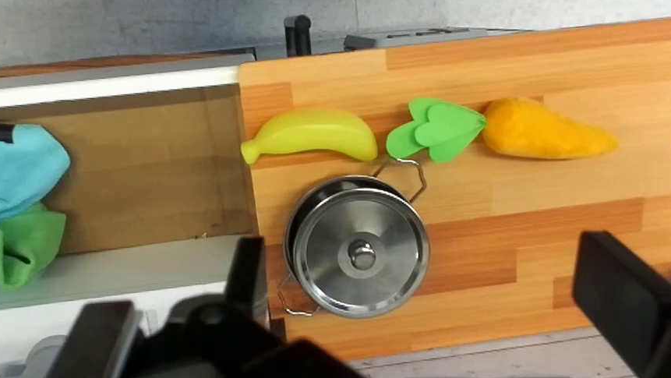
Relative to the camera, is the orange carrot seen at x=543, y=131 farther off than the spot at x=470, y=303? No.
